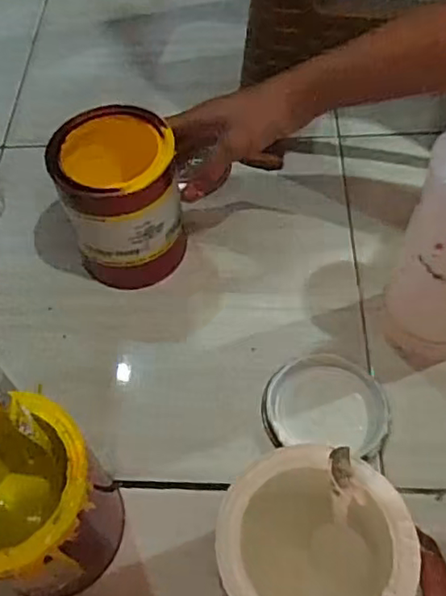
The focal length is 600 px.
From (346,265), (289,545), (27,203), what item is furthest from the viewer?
(27,203)

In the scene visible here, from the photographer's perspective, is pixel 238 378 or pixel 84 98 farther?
pixel 84 98

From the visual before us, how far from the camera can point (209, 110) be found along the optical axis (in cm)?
52.5

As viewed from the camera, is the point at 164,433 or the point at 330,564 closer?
the point at 330,564

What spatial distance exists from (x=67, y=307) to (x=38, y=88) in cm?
34.1

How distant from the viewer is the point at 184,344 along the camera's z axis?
21.70 inches

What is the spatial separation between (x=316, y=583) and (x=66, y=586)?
0.615 ft

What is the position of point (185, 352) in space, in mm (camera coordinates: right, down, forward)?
(-36, 50, 546)

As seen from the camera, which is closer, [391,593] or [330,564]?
[391,593]

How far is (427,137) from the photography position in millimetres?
682

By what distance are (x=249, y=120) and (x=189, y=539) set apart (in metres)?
0.347

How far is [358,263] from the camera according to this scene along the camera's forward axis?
1.969 ft

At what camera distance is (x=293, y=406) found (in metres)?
0.510

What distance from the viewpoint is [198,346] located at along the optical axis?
54.9 cm

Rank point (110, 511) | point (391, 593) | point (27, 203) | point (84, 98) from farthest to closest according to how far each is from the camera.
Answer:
1. point (84, 98)
2. point (27, 203)
3. point (110, 511)
4. point (391, 593)

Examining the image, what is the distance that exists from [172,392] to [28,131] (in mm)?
395

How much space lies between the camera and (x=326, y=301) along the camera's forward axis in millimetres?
579

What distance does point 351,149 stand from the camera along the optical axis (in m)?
0.681

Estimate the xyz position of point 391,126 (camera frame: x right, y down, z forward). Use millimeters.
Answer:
(192, -197, 704)

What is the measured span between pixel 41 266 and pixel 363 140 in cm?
38.5

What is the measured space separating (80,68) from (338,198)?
0.394 meters

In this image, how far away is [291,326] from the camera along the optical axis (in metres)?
0.561

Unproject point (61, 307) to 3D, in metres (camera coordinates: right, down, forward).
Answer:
(-0.159, 0.009, 0.575)
